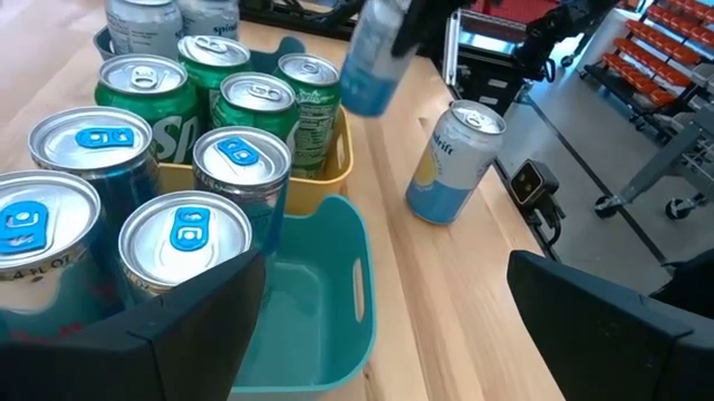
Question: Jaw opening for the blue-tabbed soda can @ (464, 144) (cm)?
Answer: Probably around 6.2 cm.

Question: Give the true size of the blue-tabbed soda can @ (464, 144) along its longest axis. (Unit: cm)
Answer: I'd say 13.2 cm.

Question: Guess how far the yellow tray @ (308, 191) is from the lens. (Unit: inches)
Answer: Approximately 11.5 in.

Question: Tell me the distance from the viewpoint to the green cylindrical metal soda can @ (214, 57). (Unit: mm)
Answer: Somewhere near 297 mm.

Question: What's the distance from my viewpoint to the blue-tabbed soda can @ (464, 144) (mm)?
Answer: Close to 329 mm.

